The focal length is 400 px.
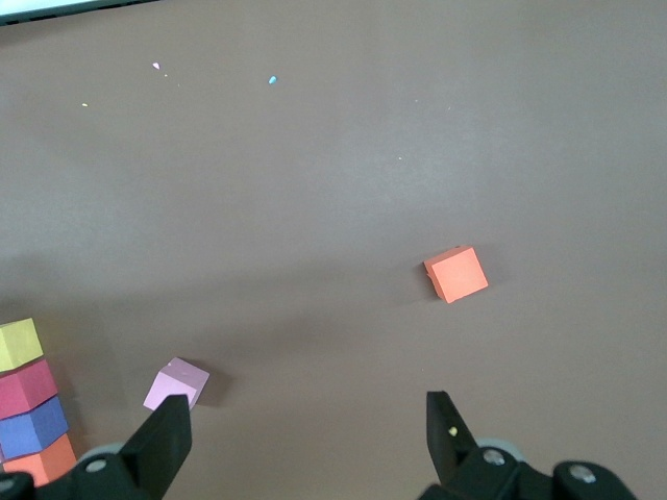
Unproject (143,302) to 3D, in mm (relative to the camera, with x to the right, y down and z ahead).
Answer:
(-304, 81, 634)

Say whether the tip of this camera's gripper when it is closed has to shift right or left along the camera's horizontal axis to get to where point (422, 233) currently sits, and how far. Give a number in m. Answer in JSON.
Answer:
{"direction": "right", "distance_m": 0.142}

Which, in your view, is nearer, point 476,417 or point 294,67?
point 294,67

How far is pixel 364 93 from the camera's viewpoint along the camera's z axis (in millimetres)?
592

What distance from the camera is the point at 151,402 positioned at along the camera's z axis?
0.58m

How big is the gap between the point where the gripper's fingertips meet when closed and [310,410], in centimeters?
51.8

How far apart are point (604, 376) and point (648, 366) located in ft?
0.22

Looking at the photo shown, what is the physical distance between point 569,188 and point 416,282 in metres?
0.27

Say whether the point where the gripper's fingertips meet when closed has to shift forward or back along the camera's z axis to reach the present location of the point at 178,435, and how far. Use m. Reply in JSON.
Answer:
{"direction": "back", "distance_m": 0.025}

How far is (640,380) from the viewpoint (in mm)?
619

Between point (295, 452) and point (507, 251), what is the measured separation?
0.46 m

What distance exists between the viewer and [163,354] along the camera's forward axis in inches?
25.24

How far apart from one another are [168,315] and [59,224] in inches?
8.69

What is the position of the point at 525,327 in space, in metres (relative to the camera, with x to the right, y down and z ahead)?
(0.292, 0.117, 0.618)

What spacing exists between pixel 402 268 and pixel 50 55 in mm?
622

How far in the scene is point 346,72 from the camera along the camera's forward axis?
59.0 cm

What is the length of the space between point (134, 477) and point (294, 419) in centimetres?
57.4

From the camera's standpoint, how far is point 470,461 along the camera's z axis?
104mm

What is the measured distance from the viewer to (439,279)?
0.56 m

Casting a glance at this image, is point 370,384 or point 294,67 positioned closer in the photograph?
point 294,67

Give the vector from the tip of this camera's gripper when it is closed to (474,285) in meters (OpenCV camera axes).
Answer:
(0.202, -0.012, 0.391)

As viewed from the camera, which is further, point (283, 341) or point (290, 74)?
point (283, 341)

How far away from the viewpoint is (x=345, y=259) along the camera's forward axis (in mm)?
617

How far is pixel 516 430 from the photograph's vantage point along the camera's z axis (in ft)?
2.08

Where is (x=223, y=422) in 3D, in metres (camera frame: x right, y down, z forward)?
(-0.182, 0.277, 0.650)
